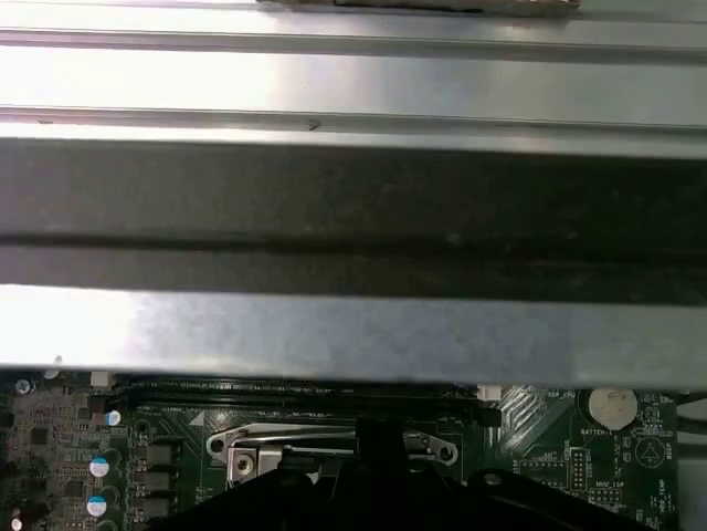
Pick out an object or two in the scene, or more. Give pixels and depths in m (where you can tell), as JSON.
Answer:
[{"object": "case wall", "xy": [354, 221]}, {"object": "silver bracket", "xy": [331, 447], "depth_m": 0.177}]

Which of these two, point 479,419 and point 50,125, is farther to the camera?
point 50,125

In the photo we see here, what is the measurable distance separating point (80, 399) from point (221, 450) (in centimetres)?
6.3

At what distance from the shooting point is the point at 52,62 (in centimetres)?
21.6

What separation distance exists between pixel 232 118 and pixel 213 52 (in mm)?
35

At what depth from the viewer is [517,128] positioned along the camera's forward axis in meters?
0.22

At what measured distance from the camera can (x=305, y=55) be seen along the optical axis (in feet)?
0.71

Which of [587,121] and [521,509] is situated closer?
[521,509]

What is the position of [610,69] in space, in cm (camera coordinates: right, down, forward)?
(13.0, -10.1, 21.7)

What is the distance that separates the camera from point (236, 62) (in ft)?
0.71

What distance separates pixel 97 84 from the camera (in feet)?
0.71

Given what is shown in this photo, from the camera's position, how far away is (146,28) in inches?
8.55

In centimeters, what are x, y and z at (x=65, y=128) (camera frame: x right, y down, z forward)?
(-14.2, -7.0, 21.6)

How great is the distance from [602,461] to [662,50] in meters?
0.20

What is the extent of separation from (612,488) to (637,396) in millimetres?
39

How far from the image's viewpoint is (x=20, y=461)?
7.06 inches

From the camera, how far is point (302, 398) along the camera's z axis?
0.590 ft

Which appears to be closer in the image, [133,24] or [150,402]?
[150,402]
